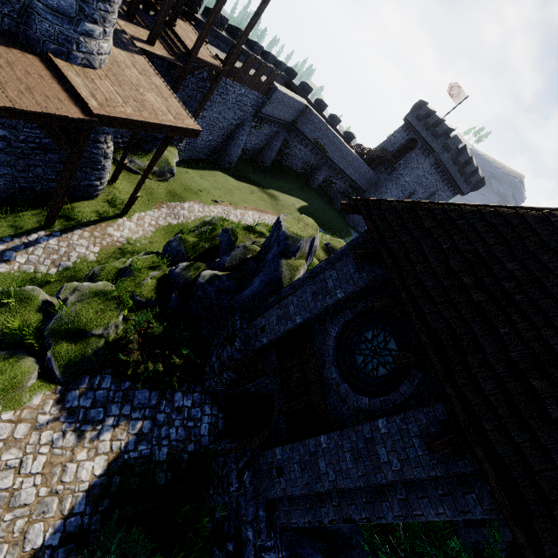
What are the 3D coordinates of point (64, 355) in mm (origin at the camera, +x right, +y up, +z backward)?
(-5979, -2122, -7762)

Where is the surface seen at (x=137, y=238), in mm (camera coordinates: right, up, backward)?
(-7292, 2087, -14359)

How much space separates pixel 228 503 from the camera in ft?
23.9

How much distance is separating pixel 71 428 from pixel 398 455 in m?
7.81

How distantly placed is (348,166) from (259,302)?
35708 millimetres

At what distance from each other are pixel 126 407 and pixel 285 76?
36.9 metres

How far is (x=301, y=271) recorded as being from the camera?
419 inches

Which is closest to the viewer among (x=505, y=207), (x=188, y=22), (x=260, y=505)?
(x=505, y=207)

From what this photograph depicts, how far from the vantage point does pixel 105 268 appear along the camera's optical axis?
10523mm

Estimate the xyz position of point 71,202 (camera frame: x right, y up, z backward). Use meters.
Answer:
(-9.69, 3.55, -13.00)

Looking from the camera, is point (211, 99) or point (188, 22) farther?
point (211, 99)

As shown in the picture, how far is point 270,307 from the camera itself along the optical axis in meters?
9.27

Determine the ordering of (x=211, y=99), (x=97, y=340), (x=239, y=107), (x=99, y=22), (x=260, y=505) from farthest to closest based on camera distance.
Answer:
(x=239, y=107)
(x=211, y=99)
(x=99, y=22)
(x=97, y=340)
(x=260, y=505)

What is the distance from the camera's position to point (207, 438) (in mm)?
8914

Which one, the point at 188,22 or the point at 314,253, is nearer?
the point at 314,253

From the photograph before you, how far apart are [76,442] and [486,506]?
8761 millimetres

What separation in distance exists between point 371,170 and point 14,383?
44331 mm

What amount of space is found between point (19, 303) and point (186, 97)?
17.8m

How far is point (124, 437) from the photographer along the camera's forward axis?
7.66 metres

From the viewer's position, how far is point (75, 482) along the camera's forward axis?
21.9 feet

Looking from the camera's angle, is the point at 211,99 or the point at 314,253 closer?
the point at 314,253

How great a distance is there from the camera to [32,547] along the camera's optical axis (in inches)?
228

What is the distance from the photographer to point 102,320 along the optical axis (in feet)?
27.9
